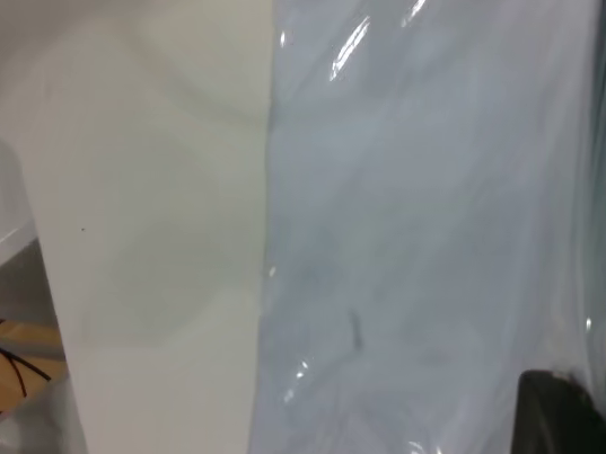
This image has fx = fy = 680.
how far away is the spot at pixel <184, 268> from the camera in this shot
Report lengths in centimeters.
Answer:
34 cm
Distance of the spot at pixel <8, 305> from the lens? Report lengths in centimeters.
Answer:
106 cm
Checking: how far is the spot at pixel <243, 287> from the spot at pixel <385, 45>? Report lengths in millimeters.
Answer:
127 mm
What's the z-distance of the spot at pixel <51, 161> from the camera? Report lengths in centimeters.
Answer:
41 cm
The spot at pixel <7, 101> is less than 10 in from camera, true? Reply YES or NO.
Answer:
NO
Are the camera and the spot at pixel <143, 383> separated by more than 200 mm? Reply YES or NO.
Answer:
YES
